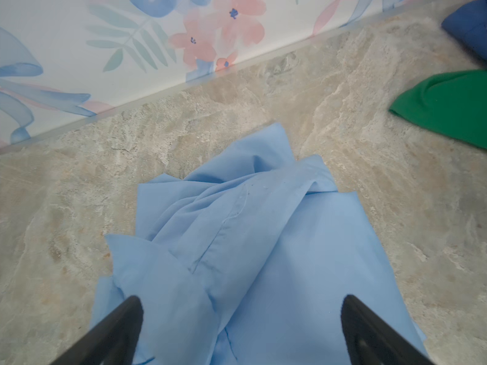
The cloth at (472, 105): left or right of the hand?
Right.
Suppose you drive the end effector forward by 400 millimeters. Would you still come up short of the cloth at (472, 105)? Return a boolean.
False
